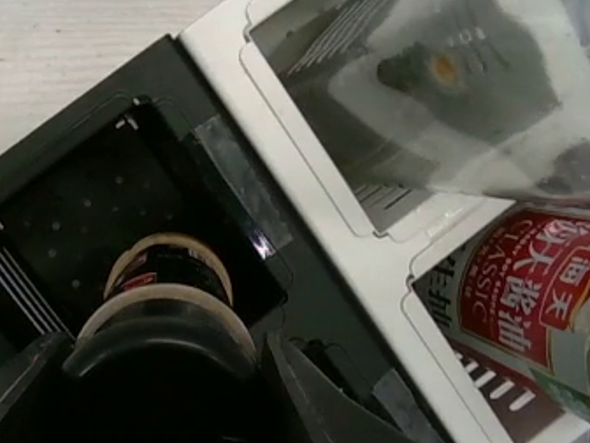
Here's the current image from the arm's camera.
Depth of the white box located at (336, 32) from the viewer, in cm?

about 21.8 centimetres

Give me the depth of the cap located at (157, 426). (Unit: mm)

about 116 millimetres

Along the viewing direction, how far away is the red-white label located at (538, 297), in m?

about 0.208 metres

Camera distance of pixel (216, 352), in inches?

about 4.6 inches

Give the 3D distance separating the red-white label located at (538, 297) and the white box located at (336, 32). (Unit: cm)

about 9.9 centimetres

